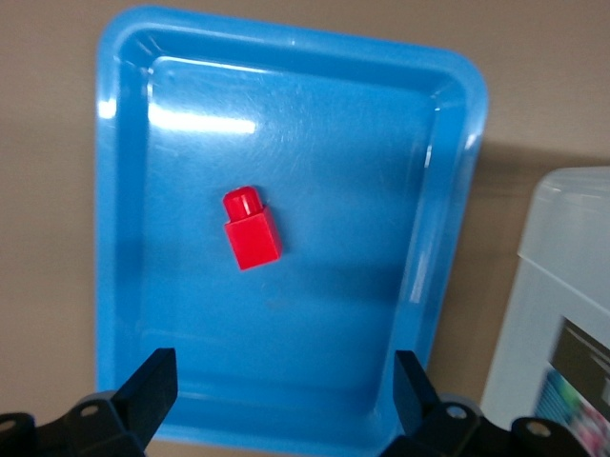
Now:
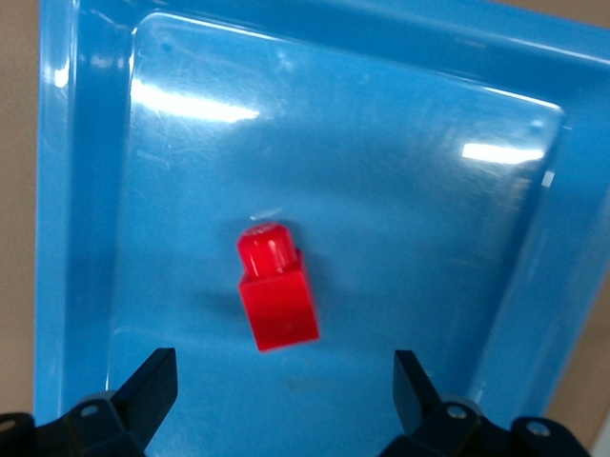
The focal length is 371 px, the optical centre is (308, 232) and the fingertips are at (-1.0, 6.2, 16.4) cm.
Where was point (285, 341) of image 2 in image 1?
[257, 262]
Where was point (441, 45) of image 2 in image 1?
[345, 63]
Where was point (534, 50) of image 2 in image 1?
[394, 64]
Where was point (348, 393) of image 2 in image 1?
[309, 309]
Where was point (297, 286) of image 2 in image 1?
[261, 222]
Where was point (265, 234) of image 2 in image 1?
[239, 191]
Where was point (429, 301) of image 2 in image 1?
[359, 235]
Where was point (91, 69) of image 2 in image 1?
[126, 96]
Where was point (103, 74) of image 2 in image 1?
[133, 98]
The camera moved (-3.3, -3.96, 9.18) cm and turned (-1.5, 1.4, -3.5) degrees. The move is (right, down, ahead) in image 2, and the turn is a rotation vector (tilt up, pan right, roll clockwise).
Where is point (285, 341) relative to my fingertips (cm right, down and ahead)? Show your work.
In image 1: (257, 262)
Lens distortion: small
Corrected for the turn = (257, 262) rotated by (1.5, -1.4, 3.5) degrees = (246, 249)
Disparity in y = 249 - 341 = -92 px
Pixels from centre = 249 - 232 = 17 px
Depth = (focal length * move down - pixels from centre * move ahead) / disparity = (371 * (-3.96) - 17 * 9.18) / (-92) = (-1469.16 - 156.06) / (-92) = -1625.22 / (-92) = 17.7 cm
Right of the camera = (x - centre x) * depth / focal length = (285 - 308) * 17.7 / 371 = -1.1 cm
Down from the camera = (y - centre y) * depth / focal length = (341 - 232) * 17.7 / 371 = 5.2 cm
From the fingertips = (right, down, depth) - fingertips = (-1.1, 5.2, 17.7) - (-1.0, 6.2, 16.4) = (-0.1, -1.0, 1.3) cm
Between the fingers? maybe
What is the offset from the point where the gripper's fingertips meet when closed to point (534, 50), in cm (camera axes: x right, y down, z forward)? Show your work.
In image 1: (394, 64)
Lens distortion: small
Corrected for the turn = (394, 64) rotated by (1.5, -1.4, 3.5) degrees = (396, 59)
Disparity in x = 396 - 534 = -138 px
Pixels from centre = 396 - 308 = 88 px
Depth = (focal length * move right - pixels from centre * move ahead) / disparity = (371 * (-3.3) - 88 * 9.18) / (-138) = (-1224.3 - 807.84) / (-138) = -2032.14 / (-138) = 14.7 cm
Right of the camera: about 9.1 cm
Down from the camera: about -7.3 cm
From the fingertips = (right, down, depth) - fingertips = (9.1, -7.3, 14.7) - (-1.0, 6.2, 16.4) = (10.1, -13.5, -1.7) cm
Between the fingers? no
